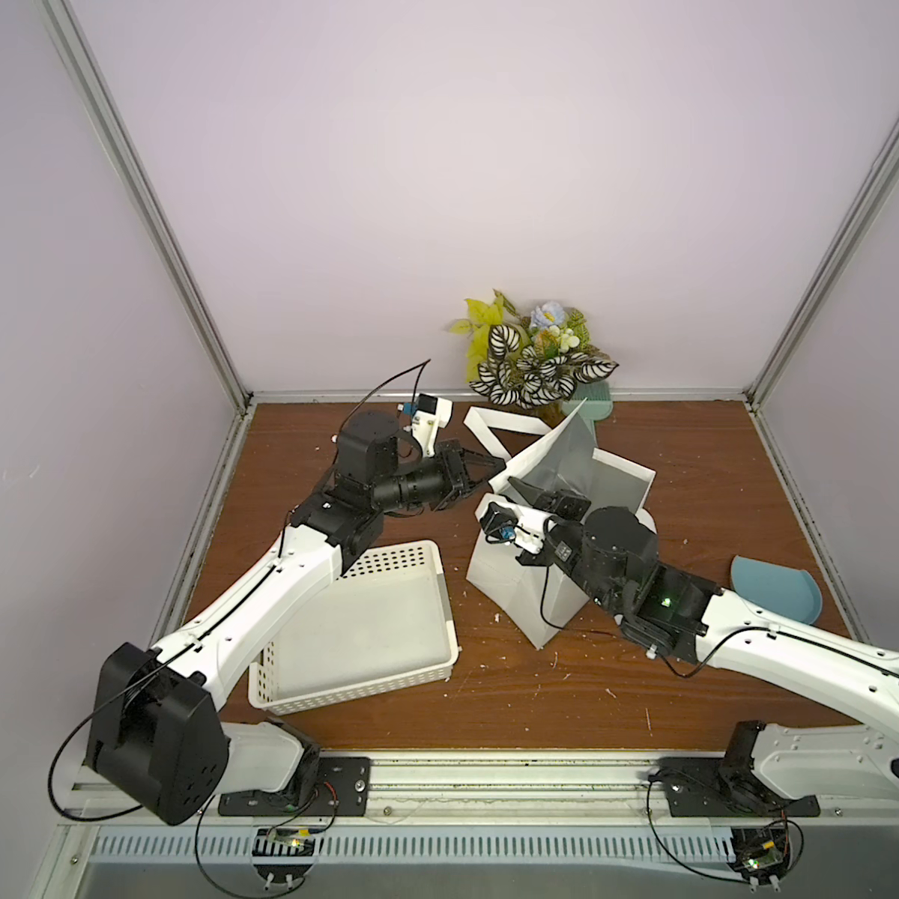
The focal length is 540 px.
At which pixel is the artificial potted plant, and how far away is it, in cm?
(536, 359), 94.7 cm
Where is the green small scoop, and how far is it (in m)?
(596, 404), 1.212 m
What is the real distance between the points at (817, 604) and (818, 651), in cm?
52.8
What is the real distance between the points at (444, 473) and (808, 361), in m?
0.88
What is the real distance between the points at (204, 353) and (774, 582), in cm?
117.6
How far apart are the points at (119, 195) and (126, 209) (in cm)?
2.3
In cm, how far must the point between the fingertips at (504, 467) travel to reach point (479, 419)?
8.2
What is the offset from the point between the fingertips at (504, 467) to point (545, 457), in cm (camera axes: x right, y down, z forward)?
6.3, -1.2, 5.9
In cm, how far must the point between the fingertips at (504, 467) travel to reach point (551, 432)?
9.5
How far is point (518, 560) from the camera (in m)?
0.65
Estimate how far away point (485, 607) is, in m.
0.92
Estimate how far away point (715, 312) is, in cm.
108.7
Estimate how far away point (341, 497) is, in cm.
61.2
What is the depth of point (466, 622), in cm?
90.3
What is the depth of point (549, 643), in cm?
86.7
